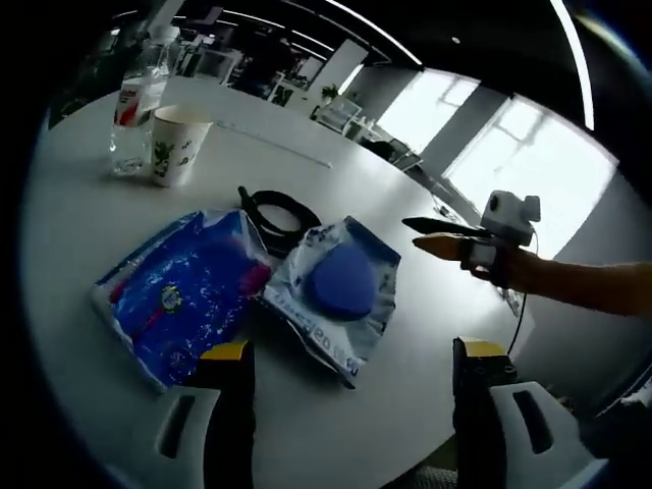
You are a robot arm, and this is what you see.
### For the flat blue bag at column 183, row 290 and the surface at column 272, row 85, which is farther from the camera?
The surface at column 272, row 85.

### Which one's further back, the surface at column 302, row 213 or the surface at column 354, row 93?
The surface at column 354, row 93.

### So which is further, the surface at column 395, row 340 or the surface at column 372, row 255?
The surface at column 372, row 255.

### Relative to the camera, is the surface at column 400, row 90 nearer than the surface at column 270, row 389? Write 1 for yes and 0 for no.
0

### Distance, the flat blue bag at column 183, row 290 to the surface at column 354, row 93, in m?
6.054 m.

